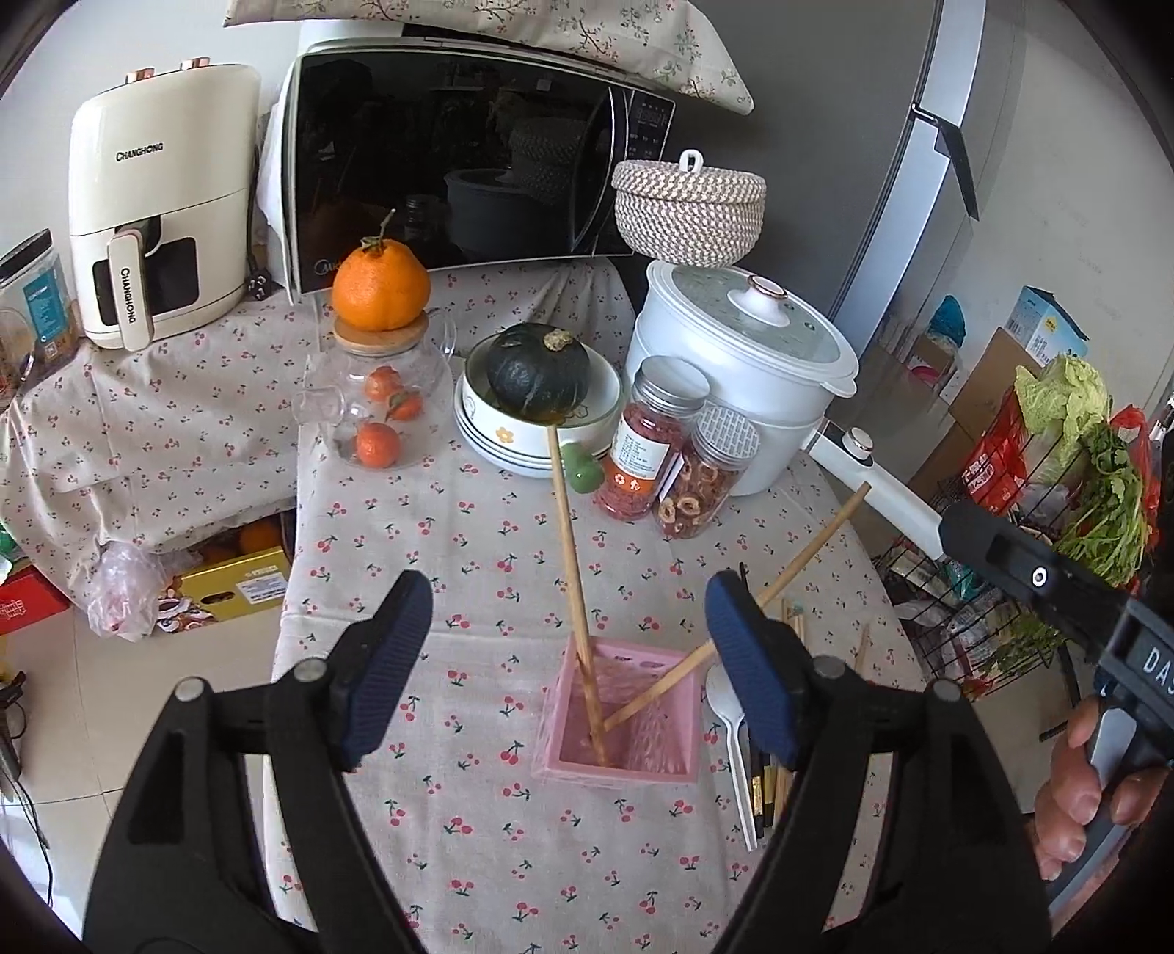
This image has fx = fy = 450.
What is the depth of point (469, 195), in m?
0.405
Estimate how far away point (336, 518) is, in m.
0.344
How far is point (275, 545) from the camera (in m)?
0.518
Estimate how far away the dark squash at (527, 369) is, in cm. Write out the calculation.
True size ≈ 9.6 cm
Edge pixels: (486, 357), (588, 387)
Size in pixels = √((588 - 486)² + (387 - 357)²) = 106 px
Depth = focal length · true size / size in pixels = 450 · 9.6 / 106 = 40.8 cm
